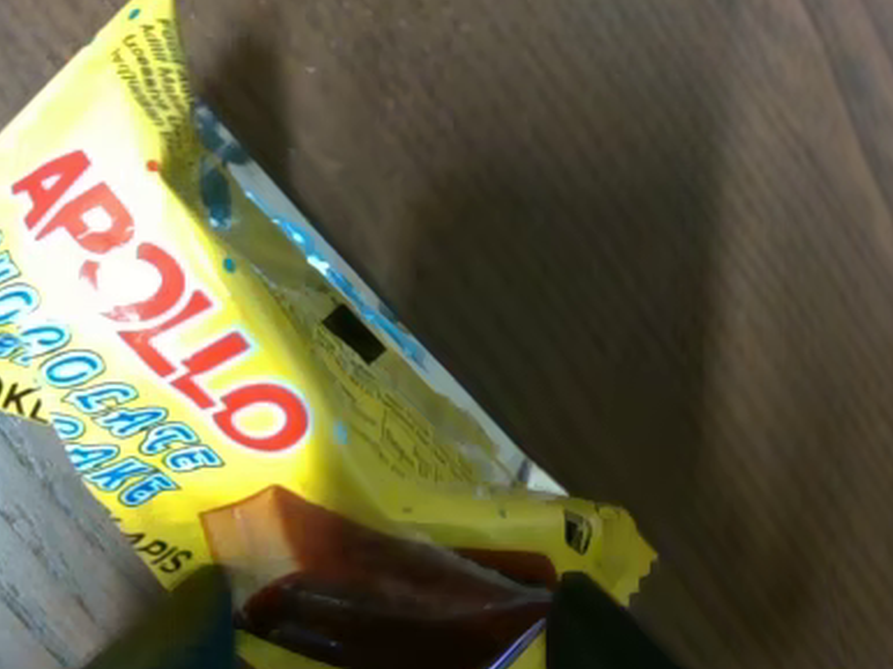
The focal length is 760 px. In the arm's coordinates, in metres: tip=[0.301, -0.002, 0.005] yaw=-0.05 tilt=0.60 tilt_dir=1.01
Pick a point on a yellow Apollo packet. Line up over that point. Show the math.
Yellow Apollo packet: pixel (109, 292)
Going straight down, the gripper lands at: (376, 609)
Gap right in the image ≈ -0.032 m
Gap up in the image ≈ 0.037 m
Image right, in the arm's axes = (cos(yaw), sin(yaw)) = (cos(-0.05), sin(-0.05)) = (0.999, -0.050)
Image up, in the arm's axes = (-sin(yaw), cos(yaw)) = (0.050, 0.999)
Move = gap right × image right + gap up × image up = -0.032 × (0.999, -0.050) + 0.037 × (0.050, 0.999) = (-0.030, 0.039) m
Goal = tip + move = (0.301, -0.002) + (-0.030, 0.039) = (0.271, 0.037) m
Distance to move = √((-0.030)² + 0.039²) = 0.049 m
Already lined up (within 0.02 m)? 0.049 ≥ 0.02, so no
